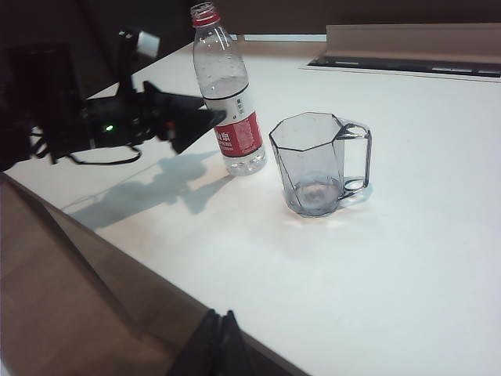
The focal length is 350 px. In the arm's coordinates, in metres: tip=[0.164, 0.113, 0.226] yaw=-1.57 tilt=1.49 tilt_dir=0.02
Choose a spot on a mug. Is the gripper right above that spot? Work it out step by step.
Mug: pixel (307, 140)
Where the gripper would land: below the picture
Error right in the picture ≈ 0.040 m
Error up in the picture ≈ 0.321 m
Picture right, in the arm's axes = (cos(yaw), sin(yaw)) = (cos(-1.57), sin(-1.57)) = (0.001, -1.000)
Picture up, in the arm's axes = (-sin(yaw), cos(yaw)) = (1.000, 0.001)
Move = error right · picture right + error up · picture up = 0.040 · (0.001, -1.000) + 0.321 · (1.000, 0.001) = (0.321, -0.040) m
Target = tip + move = (0.164, 0.113) + (0.321, -0.040) = (0.485, 0.073) m
Length of the move = √(0.321² + (-0.040)²) = 0.323 m
Lined up (within 0.02 m)? 0.323 ≥ 0.02, so no
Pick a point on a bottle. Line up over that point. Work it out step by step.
Bottle: pixel (220, 66)
Where the gripper would land: below the picture
Error right in the picture ≈ -0.050 m
Error up in the picture ≈ 0.373 m
Picture right, in the arm's axes = (cos(yaw), sin(yaw)) = (cos(-1.57), sin(-1.57)) = (0.001, -1.000)
Picture up, in the arm's axes = (-sin(yaw), cos(yaw)) = (1.000, 0.001)
Move = error right · picture right + error up · picture up = -0.050 · (0.001, -1.000) + 0.373 · (1.000, 0.001) = (0.373, 0.050) m
Target = tip + move = (0.164, 0.113) + (0.373, 0.050) = (0.537, 0.163) m
Length of the move = √(0.373² + 0.050²) = 0.376 m
Lined up already (within 0.02 m)? 0.376 ≥ 0.02, so no
